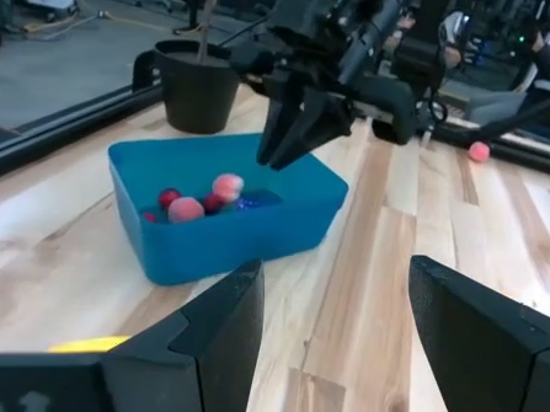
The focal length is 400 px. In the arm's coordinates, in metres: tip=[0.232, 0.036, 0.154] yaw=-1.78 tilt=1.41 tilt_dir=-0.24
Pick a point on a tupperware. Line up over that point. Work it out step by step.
Tupperware: at (222, 226)
Going straight down, the gripper lands: below the image
Error right in the image: about -0.046 m
Error up in the image: about 0.162 m
Image right, in the arm's axes = (cos(yaw), sin(yaw)) = (cos(-1.78), sin(-1.78)) = (-0.208, -0.978)
Image up, in the arm's axes = (-sin(yaw), cos(yaw)) = (0.978, -0.208)
Move = error right * image right + error up * image up = -0.046 * (-0.208, -0.978) + 0.162 * (0.978, -0.208) = (0.168, 0.011) m
New position = tip + move = (0.232, 0.036) + (0.168, 0.011) = (0.400, 0.047) m
Distance to move = sqrt(0.168^2 + 0.011^2) = 0.168 m
Already lined up (within 0.02 m)? 0.168 >= 0.02, so no
